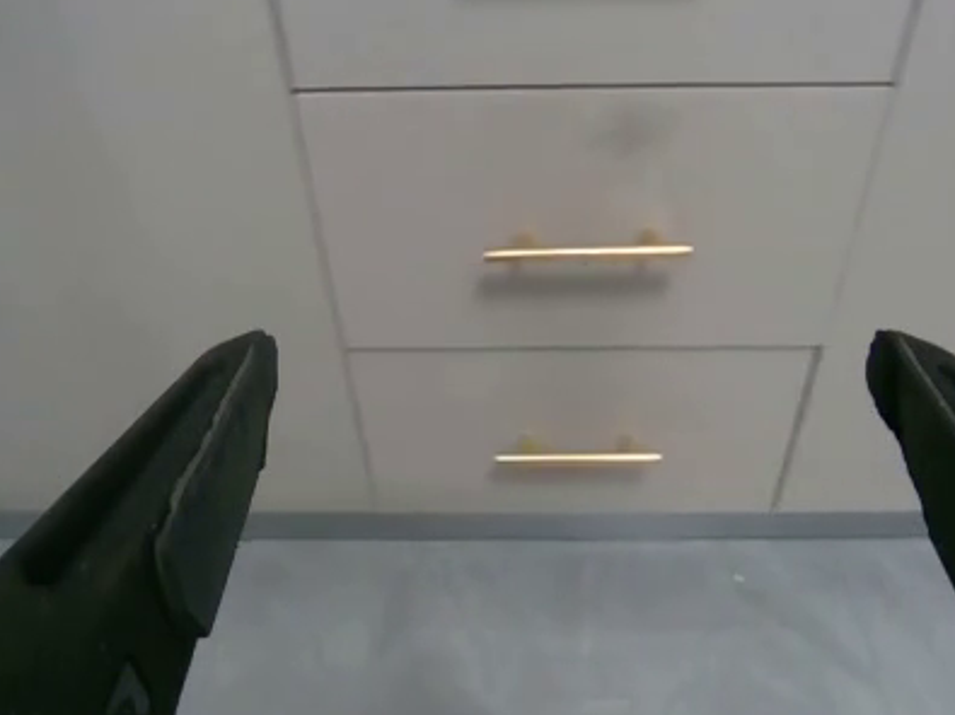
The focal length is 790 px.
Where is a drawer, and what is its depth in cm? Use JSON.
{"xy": [433, 10], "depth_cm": 48.6}
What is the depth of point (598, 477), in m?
0.792
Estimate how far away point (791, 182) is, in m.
0.563
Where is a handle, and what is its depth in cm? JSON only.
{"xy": [530, 455], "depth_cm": 75.6}
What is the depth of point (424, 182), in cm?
56.5
